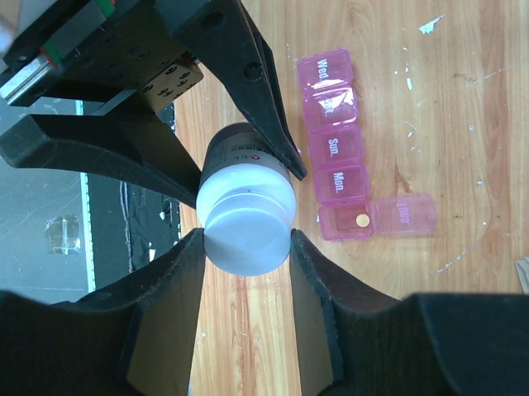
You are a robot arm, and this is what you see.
1. remaining gripper advance to the bottle at pixel (x=246, y=197) in m?
Looks like 0.005 m.
2. Quick one: fingertip distance to the cap at pixel (x=246, y=230) in m?
It measures 0.015 m.
3. Tell me if the tool tip is pointed at the bottle at pixel (x=246, y=197) with no more than 0.01 m of miss.
No.
